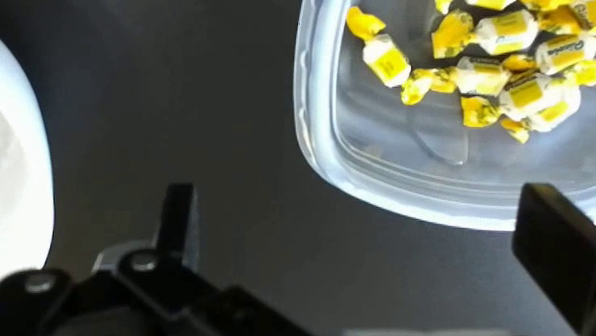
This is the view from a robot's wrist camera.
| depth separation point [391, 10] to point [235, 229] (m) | 0.053 |
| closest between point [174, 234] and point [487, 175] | point [174, 234] |
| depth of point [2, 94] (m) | 0.201 |
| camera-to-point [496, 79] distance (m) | 0.266 |
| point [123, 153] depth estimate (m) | 0.288 |
